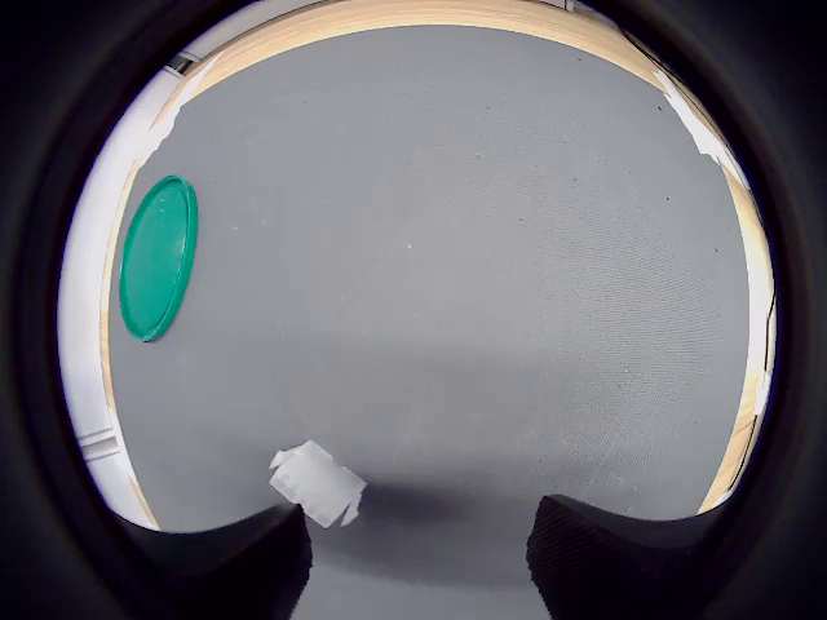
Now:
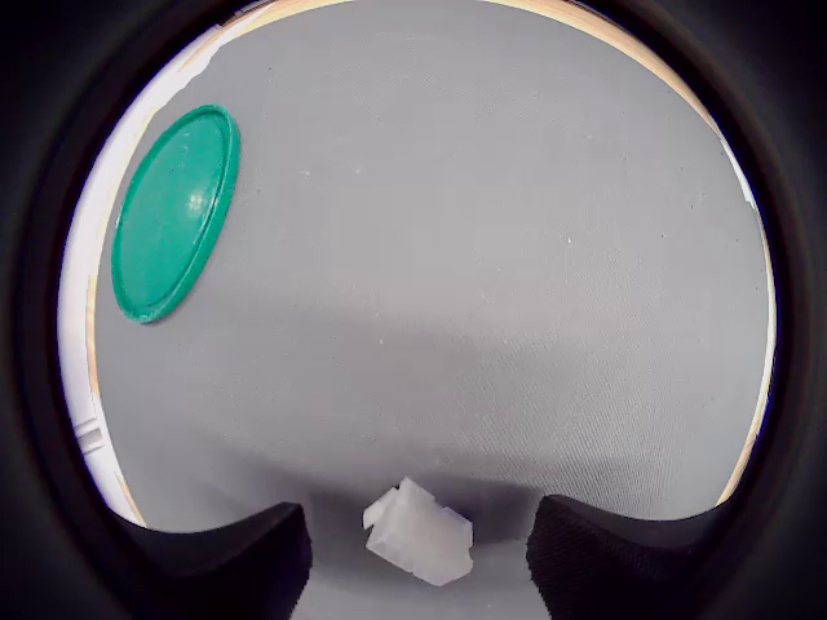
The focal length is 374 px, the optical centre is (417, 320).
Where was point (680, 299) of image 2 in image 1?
[555, 276]
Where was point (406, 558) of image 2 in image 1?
[300, 499]
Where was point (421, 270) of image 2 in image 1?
[305, 287]
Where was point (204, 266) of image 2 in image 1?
[182, 298]
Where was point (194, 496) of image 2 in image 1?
[187, 476]
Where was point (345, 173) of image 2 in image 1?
[258, 224]
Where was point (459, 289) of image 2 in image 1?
[329, 297]
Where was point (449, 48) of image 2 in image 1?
[332, 97]
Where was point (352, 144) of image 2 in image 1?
[262, 201]
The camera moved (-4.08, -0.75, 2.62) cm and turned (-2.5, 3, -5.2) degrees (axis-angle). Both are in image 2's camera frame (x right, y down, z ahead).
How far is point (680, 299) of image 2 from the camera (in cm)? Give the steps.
Match in image 1: (555, 276)
Lens distortion: too large to triangulate
Depth ≈ 7.6 cm
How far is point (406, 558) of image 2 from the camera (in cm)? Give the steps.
Match in image 1: (300, 499)
Lens distortion: too large to triangulate
Depth ≈ 6.2 cm
